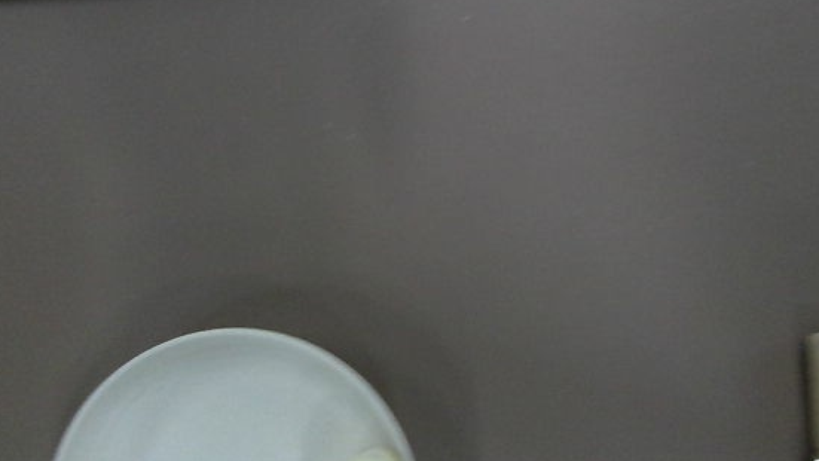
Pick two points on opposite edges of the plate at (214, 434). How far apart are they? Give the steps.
True size ≈ 17.2 cm
Opposite edges: (66, 433), (402, 433)
Size in pixels = 402 - 66 = 336 px
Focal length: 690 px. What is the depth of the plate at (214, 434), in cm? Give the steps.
Depth = focal length · true size / size in pixels = 690 · 17.2 / 336 = 35.3 cm
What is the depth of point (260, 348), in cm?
36.7
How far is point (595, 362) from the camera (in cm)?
36.7
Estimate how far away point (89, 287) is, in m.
0.383
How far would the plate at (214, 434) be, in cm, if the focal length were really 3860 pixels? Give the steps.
Depth = focal length · true size / size in pixels = 3860 · 17.2 / 336 = 197.6 cm
